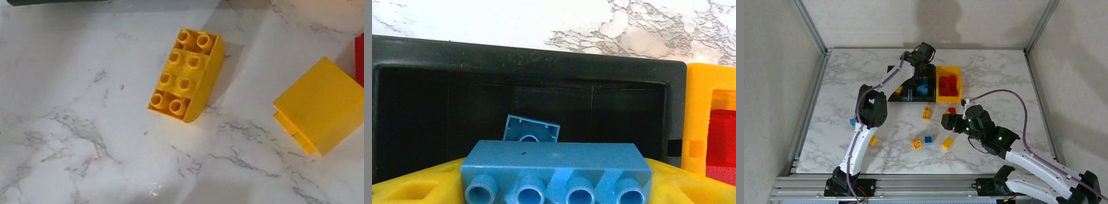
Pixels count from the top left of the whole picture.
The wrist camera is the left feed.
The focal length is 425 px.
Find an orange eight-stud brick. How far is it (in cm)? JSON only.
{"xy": [185, 73], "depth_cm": 28.4}
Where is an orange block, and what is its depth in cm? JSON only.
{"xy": [322, 104], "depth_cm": 22.0}
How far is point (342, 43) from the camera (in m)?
0.26
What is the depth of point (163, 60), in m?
0.32
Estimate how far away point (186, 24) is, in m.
0.32
